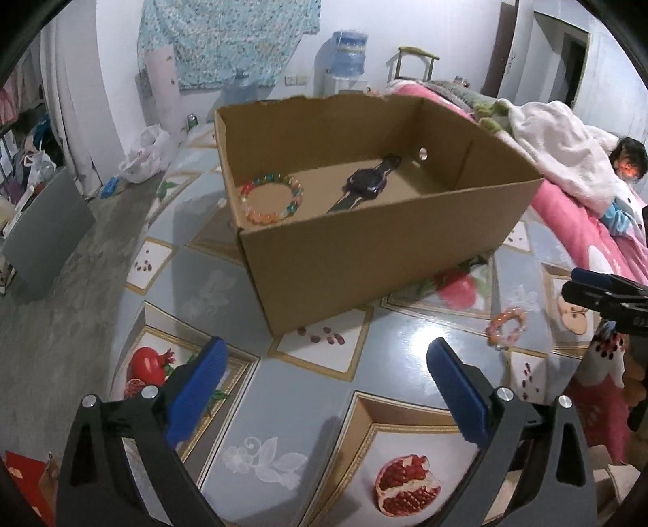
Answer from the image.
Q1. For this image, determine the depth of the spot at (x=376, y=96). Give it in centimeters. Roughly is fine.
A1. 25 centimeters

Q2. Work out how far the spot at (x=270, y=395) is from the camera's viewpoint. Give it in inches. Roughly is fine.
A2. 6 inches

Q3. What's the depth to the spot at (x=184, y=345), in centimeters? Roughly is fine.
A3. 17 centimeters

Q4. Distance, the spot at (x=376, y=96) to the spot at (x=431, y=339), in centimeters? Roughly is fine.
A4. 29 centimeters

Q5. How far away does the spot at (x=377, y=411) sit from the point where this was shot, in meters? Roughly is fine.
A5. 0.15 meters

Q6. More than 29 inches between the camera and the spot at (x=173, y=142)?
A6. yes

